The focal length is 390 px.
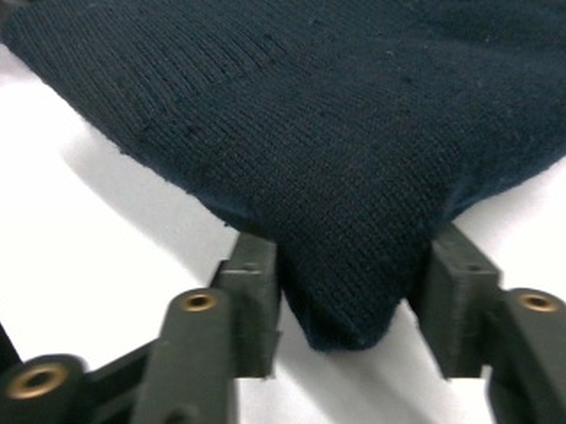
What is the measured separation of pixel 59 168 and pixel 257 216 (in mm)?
99

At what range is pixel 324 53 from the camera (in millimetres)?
108

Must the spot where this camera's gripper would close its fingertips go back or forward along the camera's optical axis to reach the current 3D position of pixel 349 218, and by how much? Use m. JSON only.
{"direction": "back", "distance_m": 0.032}

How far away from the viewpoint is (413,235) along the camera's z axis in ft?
0.26

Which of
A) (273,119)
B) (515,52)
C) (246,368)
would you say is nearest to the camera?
(246,368)

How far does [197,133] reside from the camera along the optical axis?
0.10 meters

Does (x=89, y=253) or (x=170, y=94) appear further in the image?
(x=89, y=253)

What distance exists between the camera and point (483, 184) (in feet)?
0.30

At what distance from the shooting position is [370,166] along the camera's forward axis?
0.270 feet

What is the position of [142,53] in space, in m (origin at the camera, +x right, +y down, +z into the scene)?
(-0.044, -0.050, 0.124)

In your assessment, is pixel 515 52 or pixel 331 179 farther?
pixel 515 52

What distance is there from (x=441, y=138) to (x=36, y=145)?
149 mm

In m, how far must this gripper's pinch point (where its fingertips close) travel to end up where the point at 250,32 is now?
0.07

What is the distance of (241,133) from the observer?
0.09 meters

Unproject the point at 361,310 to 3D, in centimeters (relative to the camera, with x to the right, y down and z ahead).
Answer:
(1.6, 2.0, 7.8)

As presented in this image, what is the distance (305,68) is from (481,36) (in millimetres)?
73

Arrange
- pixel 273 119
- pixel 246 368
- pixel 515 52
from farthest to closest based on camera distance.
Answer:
pixel 515 52
pixel 273 119
pixel 246 368

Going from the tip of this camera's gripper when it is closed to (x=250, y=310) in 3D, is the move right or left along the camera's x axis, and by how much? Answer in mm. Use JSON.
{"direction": "left", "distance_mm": 23}

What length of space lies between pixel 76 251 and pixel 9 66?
0.360 ft

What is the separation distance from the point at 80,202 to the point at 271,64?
8.5 cm

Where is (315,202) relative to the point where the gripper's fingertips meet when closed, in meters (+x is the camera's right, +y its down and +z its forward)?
(-0.010, -0.008, -0.029)

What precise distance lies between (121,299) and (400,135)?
95 mm

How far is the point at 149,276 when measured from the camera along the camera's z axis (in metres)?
0.12

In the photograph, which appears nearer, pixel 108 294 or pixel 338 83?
pixel 338 83

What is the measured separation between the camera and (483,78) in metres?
0.10

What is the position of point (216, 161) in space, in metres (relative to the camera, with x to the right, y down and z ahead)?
(-0.017, -0.013, 0.098)

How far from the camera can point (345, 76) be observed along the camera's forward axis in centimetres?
9.9
